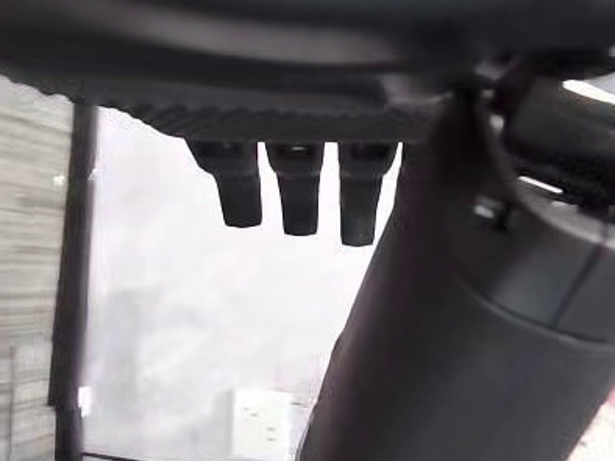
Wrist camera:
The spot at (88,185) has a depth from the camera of 0.891 m.
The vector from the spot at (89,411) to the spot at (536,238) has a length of 0.955 m.
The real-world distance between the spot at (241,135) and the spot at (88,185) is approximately 0.888 m.
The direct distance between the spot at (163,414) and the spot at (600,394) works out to 0.814 m.
